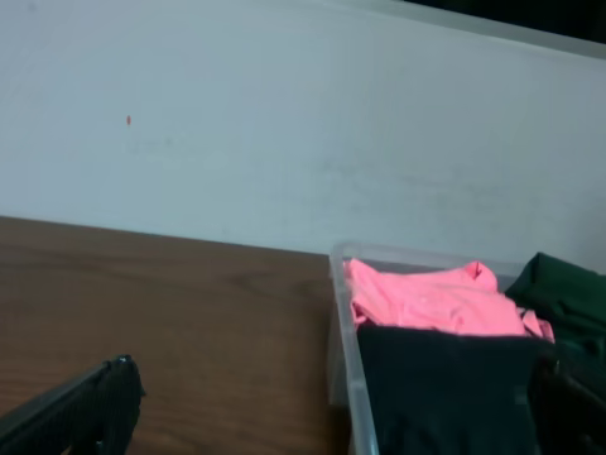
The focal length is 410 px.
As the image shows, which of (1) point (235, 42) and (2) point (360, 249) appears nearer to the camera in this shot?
(2) point (360, 249)

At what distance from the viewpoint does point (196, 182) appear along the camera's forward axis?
0.61m

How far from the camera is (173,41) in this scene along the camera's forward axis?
20.85 inches

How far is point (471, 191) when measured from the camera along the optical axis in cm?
62.9

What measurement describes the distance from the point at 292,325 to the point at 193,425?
169 mm

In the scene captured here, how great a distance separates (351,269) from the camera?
35.1cm

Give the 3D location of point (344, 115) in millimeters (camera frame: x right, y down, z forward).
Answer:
(58, -156, 573)

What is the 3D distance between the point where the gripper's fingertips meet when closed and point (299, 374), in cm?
35.4

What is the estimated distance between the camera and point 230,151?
1.933 ft

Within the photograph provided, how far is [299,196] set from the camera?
621 mm

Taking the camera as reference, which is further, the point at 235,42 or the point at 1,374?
the point at 235,42

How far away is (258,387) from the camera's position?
0.41m

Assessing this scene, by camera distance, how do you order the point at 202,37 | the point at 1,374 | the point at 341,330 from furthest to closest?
the point at 202,37, the point at 1,374, the point at 341,330

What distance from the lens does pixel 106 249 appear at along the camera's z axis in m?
0.58

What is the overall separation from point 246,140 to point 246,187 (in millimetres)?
70

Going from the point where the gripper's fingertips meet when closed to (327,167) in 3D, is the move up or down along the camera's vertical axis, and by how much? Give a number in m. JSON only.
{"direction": "up", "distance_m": 0.122}

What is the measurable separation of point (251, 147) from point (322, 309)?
246 mm

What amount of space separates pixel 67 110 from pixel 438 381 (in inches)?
22.21

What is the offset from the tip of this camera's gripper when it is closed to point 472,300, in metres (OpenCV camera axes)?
(0.143, 0.029, 0.253)

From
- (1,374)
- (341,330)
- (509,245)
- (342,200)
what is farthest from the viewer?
(509,245)

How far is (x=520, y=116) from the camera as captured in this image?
58.3cm

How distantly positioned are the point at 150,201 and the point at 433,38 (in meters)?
0.46

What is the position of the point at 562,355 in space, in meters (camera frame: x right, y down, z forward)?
(0.191, 0.095, 0.290)

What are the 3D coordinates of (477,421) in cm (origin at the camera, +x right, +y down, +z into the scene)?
(10.4, 11.5, 23.6)

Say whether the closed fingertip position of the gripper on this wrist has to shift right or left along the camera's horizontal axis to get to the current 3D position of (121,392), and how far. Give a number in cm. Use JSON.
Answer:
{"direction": "left", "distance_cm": 4.3}

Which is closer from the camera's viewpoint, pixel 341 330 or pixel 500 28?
pixel 341 330

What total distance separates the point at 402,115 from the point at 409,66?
6.6 cm
